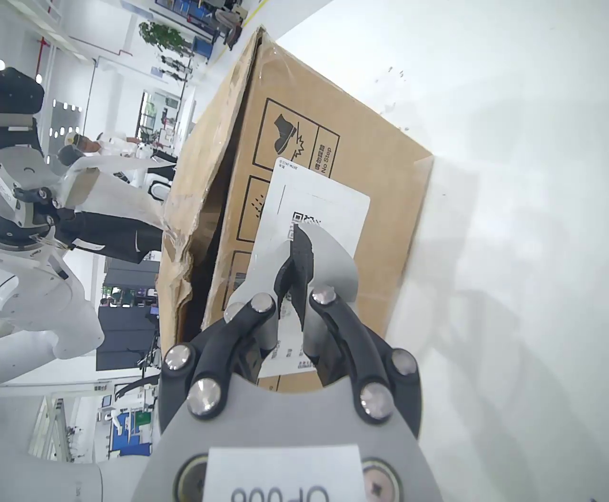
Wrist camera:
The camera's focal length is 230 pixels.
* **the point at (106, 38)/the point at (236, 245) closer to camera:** The point at (236, 245)
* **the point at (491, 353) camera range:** 130 mm
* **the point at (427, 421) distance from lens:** 154 mm
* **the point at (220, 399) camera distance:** 55 mm
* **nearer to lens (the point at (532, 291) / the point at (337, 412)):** The point at (337, 412)
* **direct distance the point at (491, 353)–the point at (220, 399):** 160 mm
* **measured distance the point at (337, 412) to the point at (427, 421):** 158 mm
